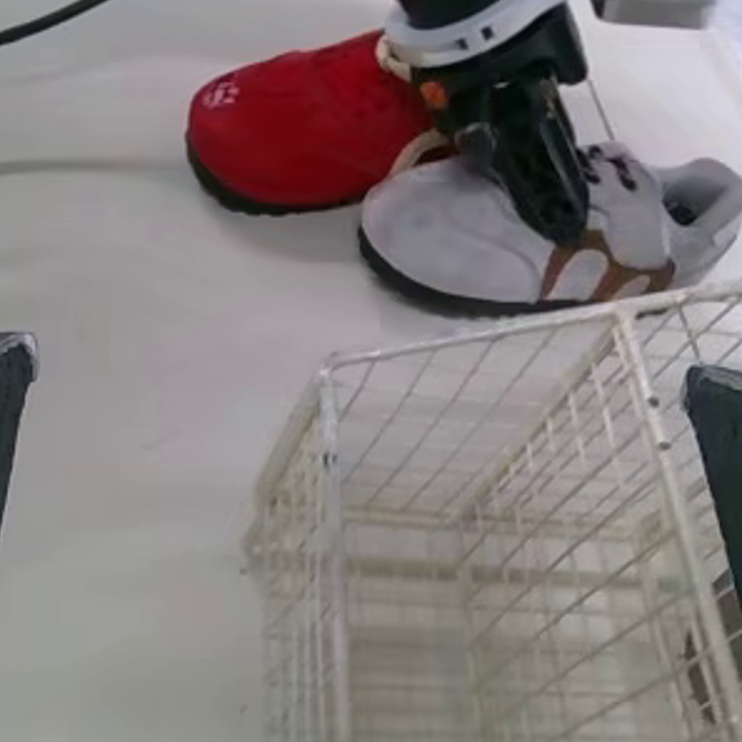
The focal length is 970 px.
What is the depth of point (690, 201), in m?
0.424
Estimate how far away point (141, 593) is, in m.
0.281
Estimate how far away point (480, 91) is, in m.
0.354
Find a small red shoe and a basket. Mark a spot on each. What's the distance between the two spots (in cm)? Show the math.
Small red shoe: pixel (303, 131), depth ≈ 38.9 cm
Basket: pixel (485, 555), depth ≈ 31.1 cm
Offset in the image plane ≈ 16.5 cm
Depth offset = 38.9 − 31.1 = 7.8 cm
Total distance = √(offset in the image plane² + depth offset²) = √(16.5² + 7.8²) = 18.3 cm
